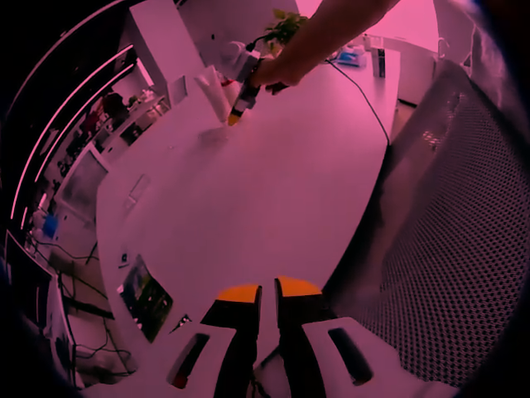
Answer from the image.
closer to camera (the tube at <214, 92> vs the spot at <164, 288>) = The spot at <164, 288>.
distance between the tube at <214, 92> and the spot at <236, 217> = 30.8 centimetres.
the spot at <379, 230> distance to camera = 19.8 centimetres.
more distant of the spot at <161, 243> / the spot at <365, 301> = The spot at <161, 243>.
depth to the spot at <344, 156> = 28.8 centimetres.
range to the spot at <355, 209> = 22.7 centimetres.
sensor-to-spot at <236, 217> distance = 27.6 centimetres.
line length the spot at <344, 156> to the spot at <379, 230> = 14.8 centimetres.
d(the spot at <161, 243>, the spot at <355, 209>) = 34.4 centimetres.
